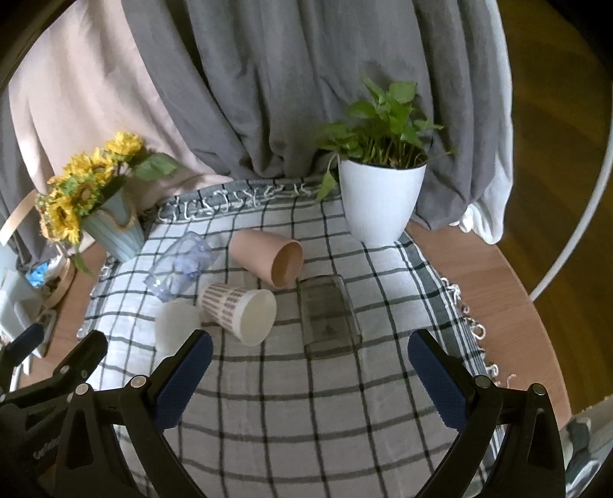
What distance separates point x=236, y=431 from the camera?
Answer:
Maybe 213 mm.
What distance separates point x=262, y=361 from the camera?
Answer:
Maybe 275 mm.
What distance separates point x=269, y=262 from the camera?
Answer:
Maybe 305 mm.
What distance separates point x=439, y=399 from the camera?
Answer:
Maybe 69 mm.
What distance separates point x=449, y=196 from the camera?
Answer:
Maybe 369 mm.
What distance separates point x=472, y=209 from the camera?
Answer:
Maybe 389 mm.
